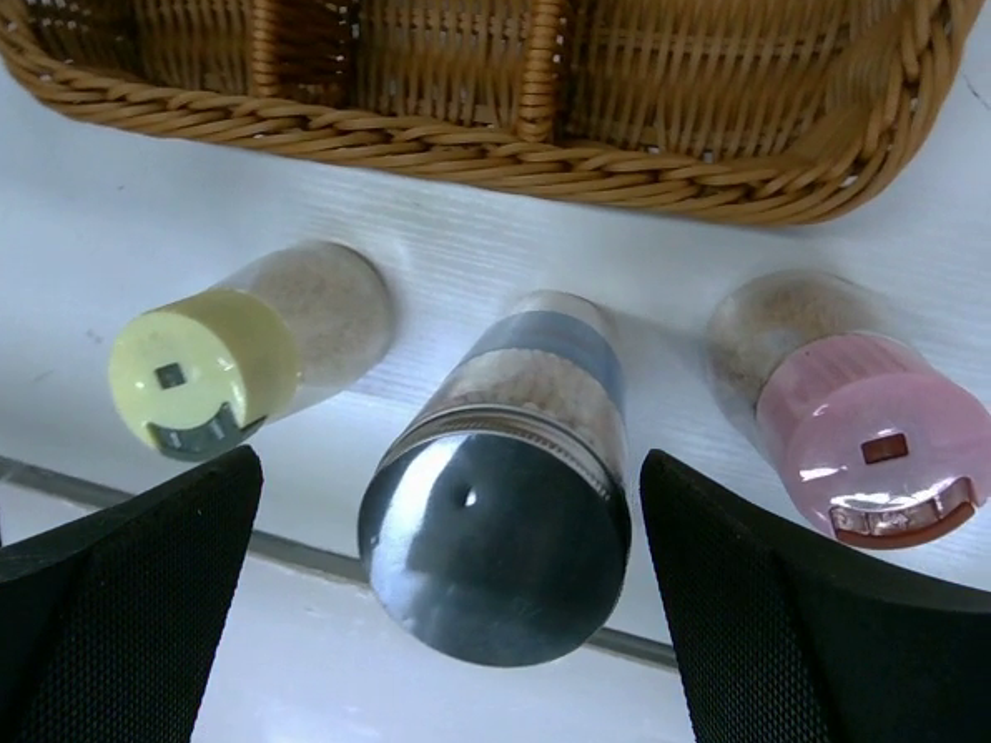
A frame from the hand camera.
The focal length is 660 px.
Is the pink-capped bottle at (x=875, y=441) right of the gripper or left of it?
right
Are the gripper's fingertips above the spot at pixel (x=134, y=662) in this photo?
yes
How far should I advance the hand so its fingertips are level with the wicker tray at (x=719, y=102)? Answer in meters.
0.135
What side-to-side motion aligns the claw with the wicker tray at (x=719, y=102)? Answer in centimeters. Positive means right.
8.9
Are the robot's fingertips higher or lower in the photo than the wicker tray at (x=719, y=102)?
lower
